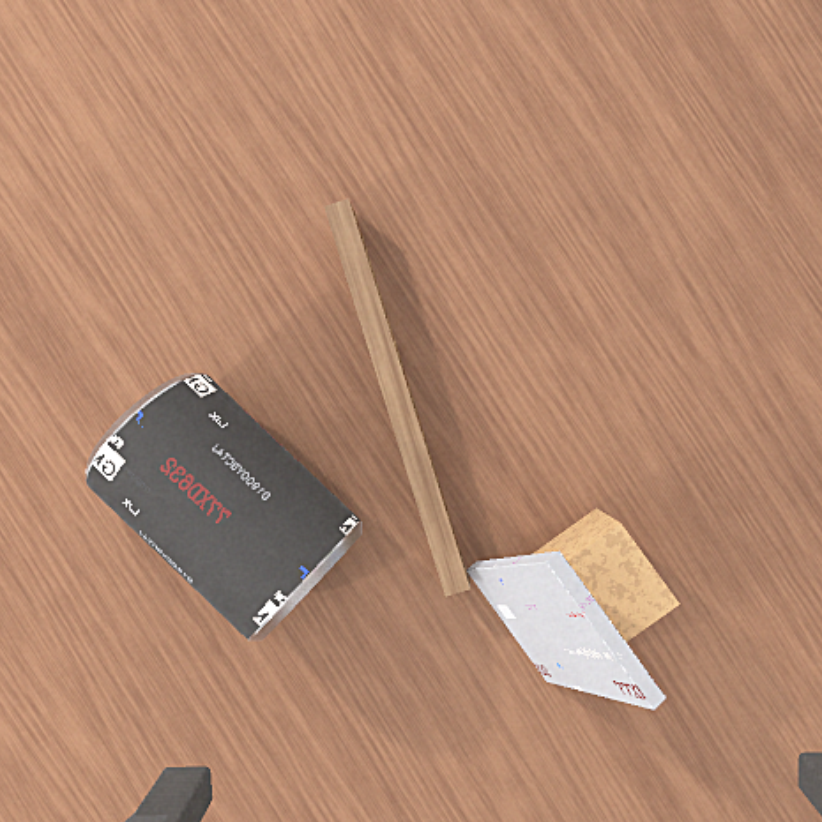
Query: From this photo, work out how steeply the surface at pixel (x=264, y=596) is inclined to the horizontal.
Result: 11 deg
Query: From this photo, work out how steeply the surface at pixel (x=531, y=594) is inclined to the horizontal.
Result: 68 deg
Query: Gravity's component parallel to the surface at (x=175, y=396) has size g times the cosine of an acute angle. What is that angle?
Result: 45 deg
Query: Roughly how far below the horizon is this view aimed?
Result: 86 deg
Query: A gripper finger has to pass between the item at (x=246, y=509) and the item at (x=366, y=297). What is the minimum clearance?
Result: 2.8 cm
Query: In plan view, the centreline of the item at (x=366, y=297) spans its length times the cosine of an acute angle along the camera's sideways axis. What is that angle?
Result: 73 deg
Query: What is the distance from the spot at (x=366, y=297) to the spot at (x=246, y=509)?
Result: 11.8 cm
